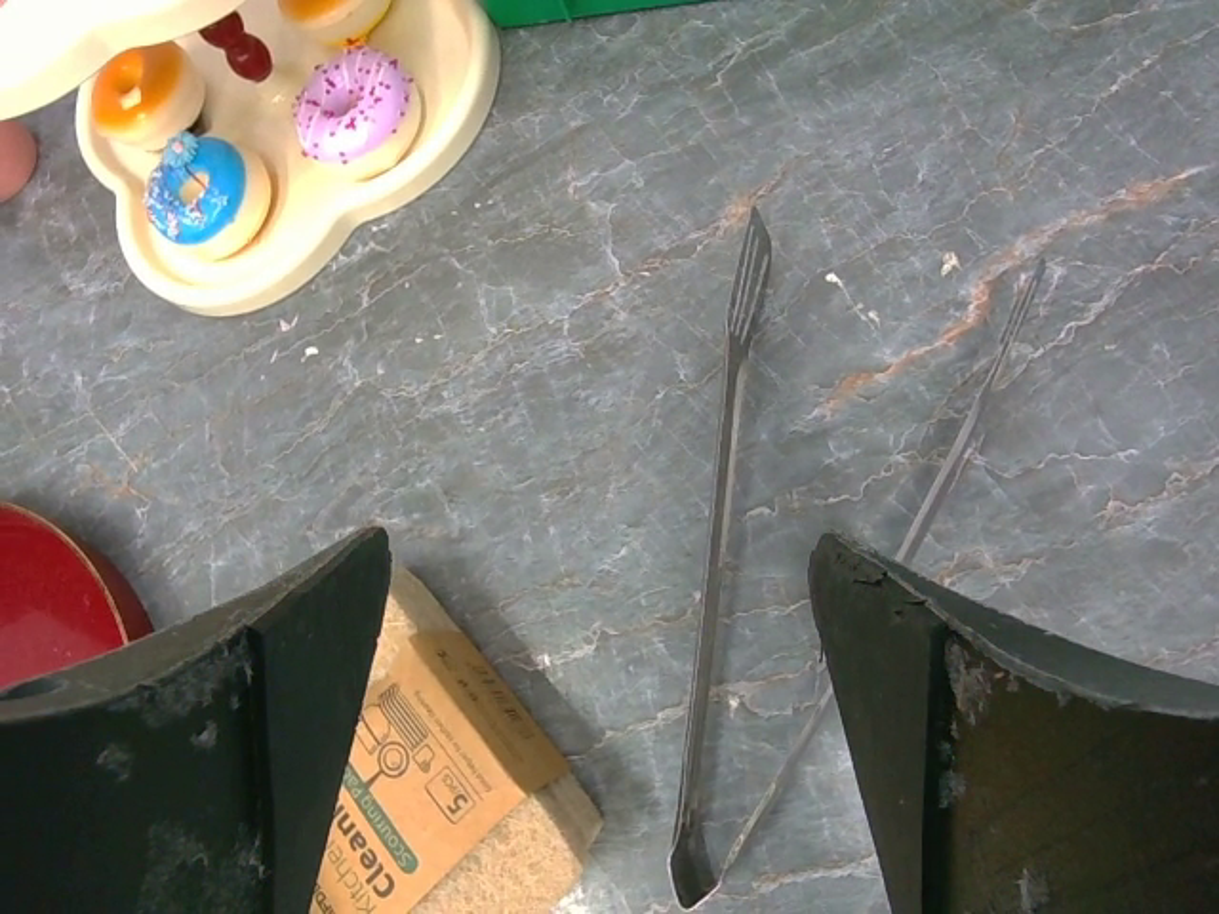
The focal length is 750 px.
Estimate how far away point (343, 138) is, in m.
0.379
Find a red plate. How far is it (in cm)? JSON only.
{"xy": [69, 608], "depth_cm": 40.0}
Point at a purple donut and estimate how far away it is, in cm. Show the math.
Position in the image: (353, 103)
Edge pixels: (304, 151), (395, 60)
Size in the image = √((395 - 304)² + (151 - 60)²) = 129 px
Actual size ≈ 6.7 cm
Distance from the camera = focal length · actual size / size in the image = 750 · 6.7 / 129 = 39.0 cm
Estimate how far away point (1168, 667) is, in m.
0.265
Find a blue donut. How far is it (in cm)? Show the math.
Position in the image: (210, 162)
Edge pixels: (177, 243), (212, 138)
Size in the image = √((212 - 177)² + (243 - 138)²) = 111 px
Actual size ≈ 6.1 cm
Distance from the camera = focal length · actual size / size in the image = 750 · 6.1 / 111 = 41.2 cm
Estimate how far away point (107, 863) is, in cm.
6.7
